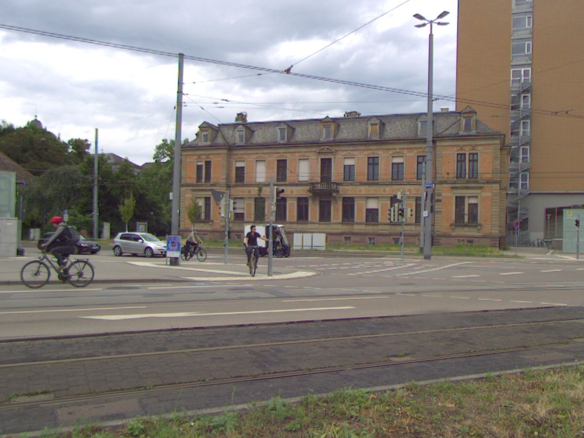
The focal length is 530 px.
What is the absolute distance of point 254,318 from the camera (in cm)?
828

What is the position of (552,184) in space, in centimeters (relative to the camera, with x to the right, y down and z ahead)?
(3683, -471, 7420)

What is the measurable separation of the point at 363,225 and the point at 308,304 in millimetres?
46273

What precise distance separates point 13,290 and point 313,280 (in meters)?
8.01

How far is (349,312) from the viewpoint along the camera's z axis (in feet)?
29.1

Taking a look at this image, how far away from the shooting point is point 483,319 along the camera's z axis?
8.89m

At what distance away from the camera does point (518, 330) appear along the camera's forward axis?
7842mm

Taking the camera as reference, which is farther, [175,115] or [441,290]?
[175,115]

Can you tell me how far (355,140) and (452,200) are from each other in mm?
11845

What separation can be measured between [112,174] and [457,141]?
39995mm

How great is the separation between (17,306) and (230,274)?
8.69 metres

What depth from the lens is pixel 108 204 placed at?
65487mm

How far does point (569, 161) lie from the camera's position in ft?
241

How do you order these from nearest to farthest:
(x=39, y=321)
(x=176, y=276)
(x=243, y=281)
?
(x=39, y=321)
(x=243, y=281)
(x=176, y=276)

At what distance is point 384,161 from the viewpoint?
55.5 metres

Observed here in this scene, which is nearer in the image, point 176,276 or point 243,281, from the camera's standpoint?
point 243,281

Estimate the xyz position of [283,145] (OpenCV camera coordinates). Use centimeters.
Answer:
(-93, -787, 5937)

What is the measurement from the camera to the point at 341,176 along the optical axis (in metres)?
57.2

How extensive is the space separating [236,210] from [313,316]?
184ft

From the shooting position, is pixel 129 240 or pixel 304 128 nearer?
pixel 129 240

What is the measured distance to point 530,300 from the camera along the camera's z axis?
37.4ft

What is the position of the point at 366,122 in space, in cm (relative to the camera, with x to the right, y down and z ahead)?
(791, -982, 5627)

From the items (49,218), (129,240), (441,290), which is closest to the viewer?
(441,290)
